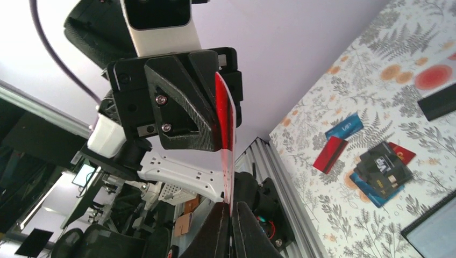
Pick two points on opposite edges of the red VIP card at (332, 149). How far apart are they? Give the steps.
Real span ≈ 8.6 cm
Edges: (319, 170), (340, 138)
Apparent span = sqrt((340 - 319)^2 + (170 - 138)^2) = 38 px
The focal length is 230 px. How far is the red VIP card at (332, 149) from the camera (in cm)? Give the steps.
Depth = focal length * real span / apparent span = 230 * 8.6 / 38 = 52.1 cm
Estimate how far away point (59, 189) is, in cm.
363.1
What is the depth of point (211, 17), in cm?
62.7
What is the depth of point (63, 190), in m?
3.652
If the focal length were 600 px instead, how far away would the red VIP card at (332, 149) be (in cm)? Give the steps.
Depth = focal length * real span / apparent span = 600 * 8.6 / 38 = 135.8 cm
